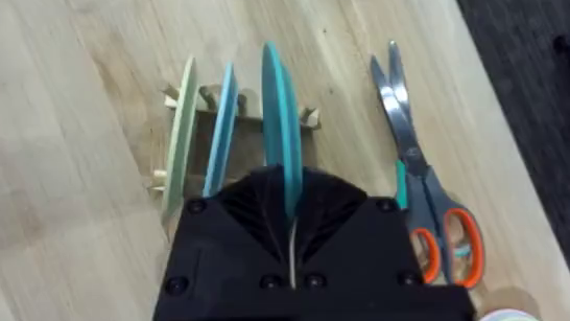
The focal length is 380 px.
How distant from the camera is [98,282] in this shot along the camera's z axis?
0.322m

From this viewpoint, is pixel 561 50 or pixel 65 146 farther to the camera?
pixel 561 50

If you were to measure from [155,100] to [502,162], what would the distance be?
31.3 centimetres

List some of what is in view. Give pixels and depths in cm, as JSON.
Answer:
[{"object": "light-wood dowel dish rack", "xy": [242, 122], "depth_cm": 32.8}]

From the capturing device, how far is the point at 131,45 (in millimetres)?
322

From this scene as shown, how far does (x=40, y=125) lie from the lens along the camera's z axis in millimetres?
318

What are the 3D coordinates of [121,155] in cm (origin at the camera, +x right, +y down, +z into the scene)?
(-13.7, -0.5, 32.2)

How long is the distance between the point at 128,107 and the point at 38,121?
75 mm

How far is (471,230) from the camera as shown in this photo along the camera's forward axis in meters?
0.321

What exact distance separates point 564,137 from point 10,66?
4.884ft

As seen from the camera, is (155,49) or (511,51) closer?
(155,49)

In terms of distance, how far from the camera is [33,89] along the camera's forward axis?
318mm

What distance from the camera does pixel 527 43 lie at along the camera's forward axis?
124.6cm

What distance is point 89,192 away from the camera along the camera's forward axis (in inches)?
12.64

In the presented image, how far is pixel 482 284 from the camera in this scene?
344mm

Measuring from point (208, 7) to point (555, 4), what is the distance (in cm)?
139.7

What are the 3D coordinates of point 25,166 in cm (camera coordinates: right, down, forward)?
(-21.5, 0.5, 31.8)
